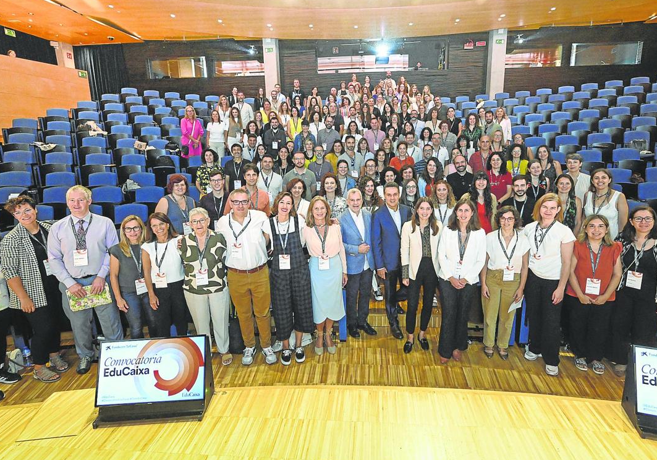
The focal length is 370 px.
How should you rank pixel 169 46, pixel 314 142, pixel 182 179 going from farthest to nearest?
pixel 169 46
pixel 314 142
pixel 182 179

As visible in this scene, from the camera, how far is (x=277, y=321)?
3.10 metres

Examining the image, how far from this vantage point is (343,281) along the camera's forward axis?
3196mm

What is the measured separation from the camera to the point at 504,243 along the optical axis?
288 centimetres

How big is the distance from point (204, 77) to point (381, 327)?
41.0ft

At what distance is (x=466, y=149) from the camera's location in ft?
17.9

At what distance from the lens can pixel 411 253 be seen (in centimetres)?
311

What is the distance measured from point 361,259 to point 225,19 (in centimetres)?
958

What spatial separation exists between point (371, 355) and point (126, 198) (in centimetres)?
434

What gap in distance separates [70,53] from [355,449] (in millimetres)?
16653

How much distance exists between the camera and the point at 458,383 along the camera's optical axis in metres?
2.84

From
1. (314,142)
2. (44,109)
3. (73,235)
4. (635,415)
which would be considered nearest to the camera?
(635,415)

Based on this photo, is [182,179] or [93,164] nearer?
[182,179]

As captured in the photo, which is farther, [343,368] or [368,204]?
[368,204]

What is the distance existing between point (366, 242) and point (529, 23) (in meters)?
11.3

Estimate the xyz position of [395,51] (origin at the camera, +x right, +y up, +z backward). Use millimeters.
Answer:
(2383, 6248, -13075)

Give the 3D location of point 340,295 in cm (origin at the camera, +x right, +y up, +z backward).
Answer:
(10, -57, -315)

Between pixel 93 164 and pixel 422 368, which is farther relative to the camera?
pixel 93 164

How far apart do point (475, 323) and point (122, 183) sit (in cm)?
585

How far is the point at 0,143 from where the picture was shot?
7067mm

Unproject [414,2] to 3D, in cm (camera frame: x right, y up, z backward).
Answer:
(208, 545, -896)

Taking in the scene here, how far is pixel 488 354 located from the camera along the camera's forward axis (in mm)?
3153

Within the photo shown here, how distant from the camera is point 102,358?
2286 millimetres
